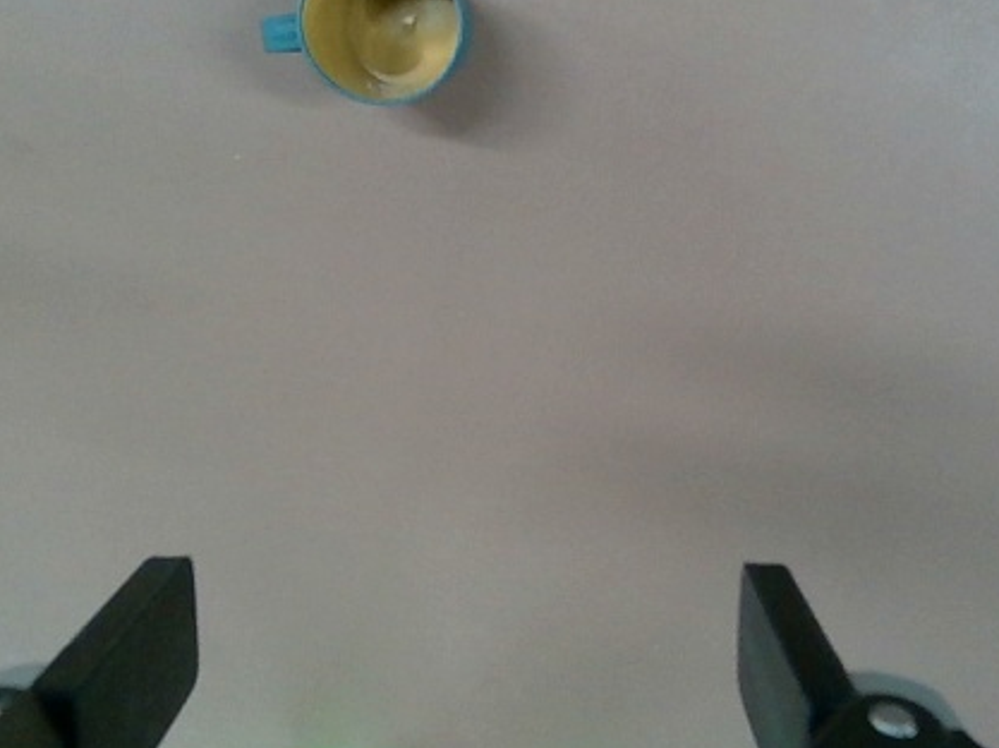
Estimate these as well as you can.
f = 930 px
fingertip distance (the cup) (inches): 17.6
